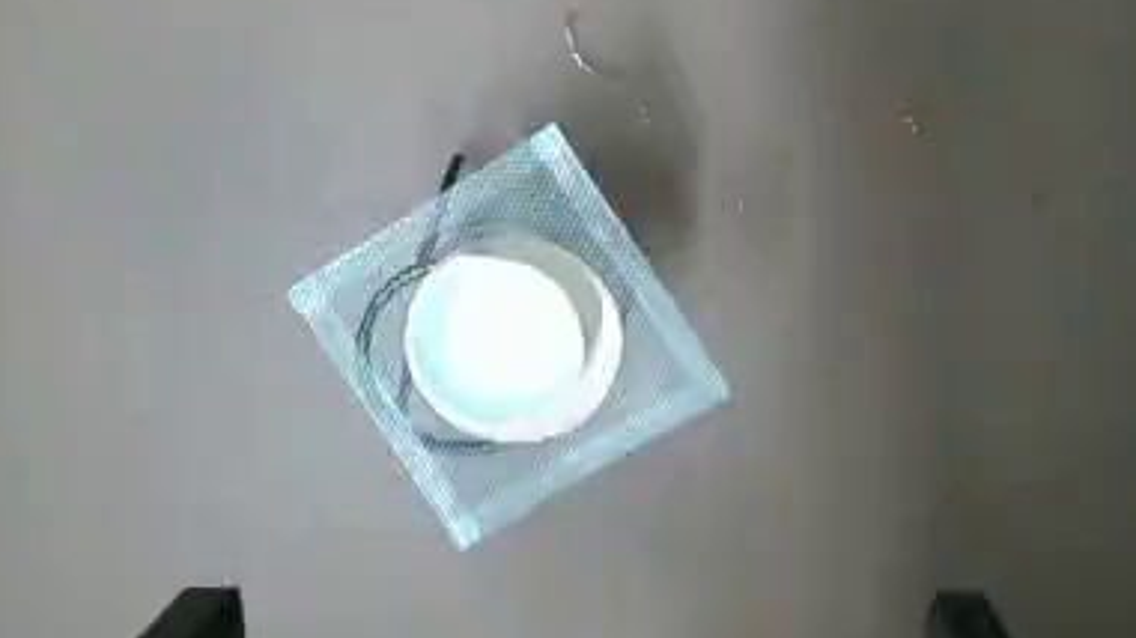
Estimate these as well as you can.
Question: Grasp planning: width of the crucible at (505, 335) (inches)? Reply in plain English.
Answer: About 3.1 inches, judging by the image.

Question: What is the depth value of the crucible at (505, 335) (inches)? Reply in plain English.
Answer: Roughly 16.9 inches from the viewpoint.

